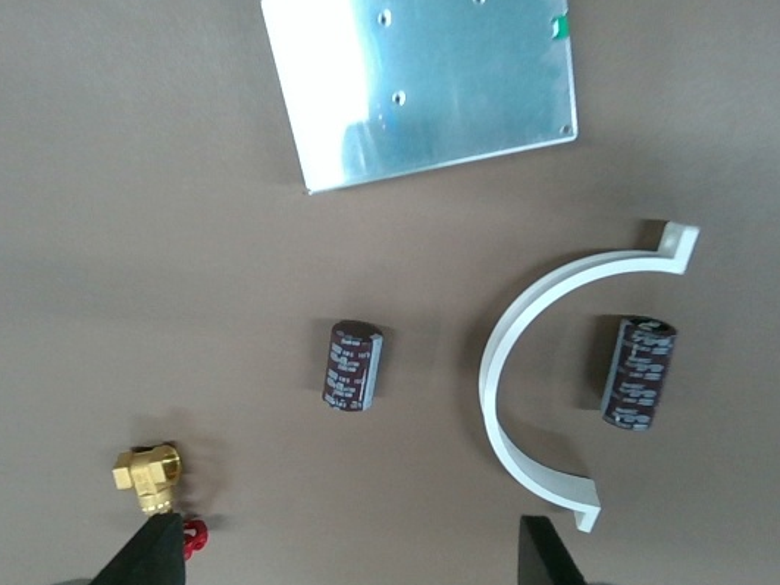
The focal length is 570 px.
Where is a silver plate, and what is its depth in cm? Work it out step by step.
Position in the image: (419, 68)
Edges: (280, 83), (571, 58)
Span in pixels = √((571 - 280)² + (83 - 58)²) = 292 px
Real span ≈ 13.1 cm
Depth = focal length · real span / span in pixels = 570 · 13.1 / 292 = 25.6 cm
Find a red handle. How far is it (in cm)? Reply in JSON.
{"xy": [196, 534], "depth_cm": 37.9}
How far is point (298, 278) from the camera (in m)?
0.332
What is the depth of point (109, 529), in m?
0.404
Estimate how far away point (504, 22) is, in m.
0.247
